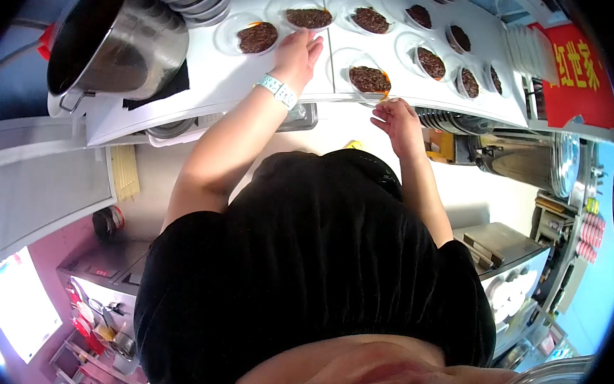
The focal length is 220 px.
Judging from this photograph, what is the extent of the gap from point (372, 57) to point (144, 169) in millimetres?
1659

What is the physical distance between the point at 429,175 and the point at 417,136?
72mm

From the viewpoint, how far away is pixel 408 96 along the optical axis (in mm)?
401

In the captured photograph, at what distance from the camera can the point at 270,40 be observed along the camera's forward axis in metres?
0.357

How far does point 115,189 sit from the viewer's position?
1.033 meters

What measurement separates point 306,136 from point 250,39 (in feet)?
3.556

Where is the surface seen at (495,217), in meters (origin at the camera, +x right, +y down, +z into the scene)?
(1.790, 0.219, 1.496)

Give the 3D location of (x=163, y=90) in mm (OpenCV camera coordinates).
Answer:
(-314, -230, 374)

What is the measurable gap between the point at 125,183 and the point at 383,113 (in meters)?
1.575

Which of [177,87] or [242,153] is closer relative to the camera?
[242,153]

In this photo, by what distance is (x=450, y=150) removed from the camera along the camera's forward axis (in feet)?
3.344

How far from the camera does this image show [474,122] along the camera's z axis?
23.55 inches

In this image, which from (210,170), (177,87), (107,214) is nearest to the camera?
(210,170)

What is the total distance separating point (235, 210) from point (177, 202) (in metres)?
0.106

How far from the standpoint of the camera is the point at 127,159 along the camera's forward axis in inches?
45.31

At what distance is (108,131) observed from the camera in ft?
1.274

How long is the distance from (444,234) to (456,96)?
324 millimetres

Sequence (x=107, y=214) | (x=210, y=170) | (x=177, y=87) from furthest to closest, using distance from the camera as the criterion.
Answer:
1. (x=107, y=214)
2. (x=177, y=87)
3. (x=210, y=170)

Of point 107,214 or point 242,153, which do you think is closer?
point 242,153

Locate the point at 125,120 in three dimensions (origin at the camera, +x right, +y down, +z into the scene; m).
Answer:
(-0.446, -0.185, 0.384)

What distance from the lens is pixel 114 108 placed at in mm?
371

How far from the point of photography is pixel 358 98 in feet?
1.307

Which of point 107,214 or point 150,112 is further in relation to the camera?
point 107,214
